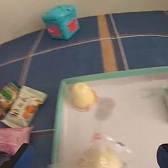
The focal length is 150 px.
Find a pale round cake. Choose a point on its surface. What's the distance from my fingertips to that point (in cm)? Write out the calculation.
Where the fingertips would meet: at (95, 143), depth ≈ 12.9 cm
Pale round cake: at (82, 96), depth ≈ 24.3 cm
Ahead = object depth - fingertip depth = 24.3 - 12.9 = 11.4 cm
Right of the fingertips ≈ -2.1 cm
Down from the fingertips ≈ -4.7 cm
Total distance = √(ahead² + right² + down²) = √(11.4² + (-2.1)² + (-4.7)²) = 12.5 cm
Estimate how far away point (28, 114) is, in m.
0.258
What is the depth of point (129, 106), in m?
0.250
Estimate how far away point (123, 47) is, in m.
0.336
